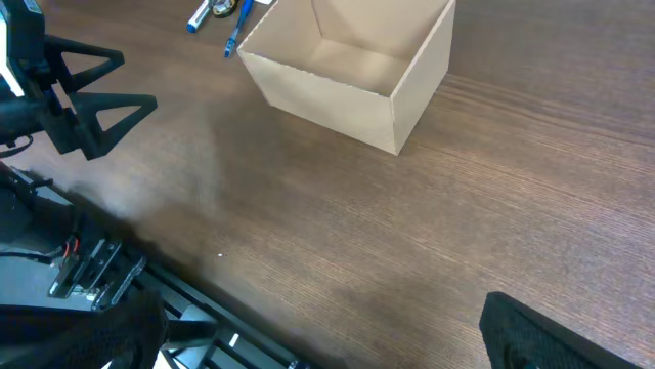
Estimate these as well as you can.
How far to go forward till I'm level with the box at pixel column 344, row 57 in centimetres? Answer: 42.0 centimeters
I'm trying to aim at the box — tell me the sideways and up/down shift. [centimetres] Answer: right by 2.4 centimeters / up by 3.8 centimeters
